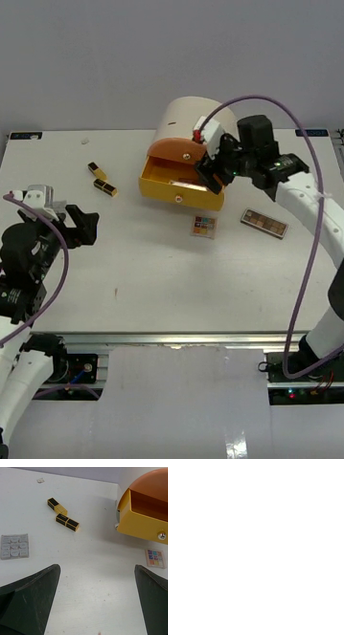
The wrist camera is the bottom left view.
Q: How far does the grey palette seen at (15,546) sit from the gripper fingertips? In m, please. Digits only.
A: 0.320
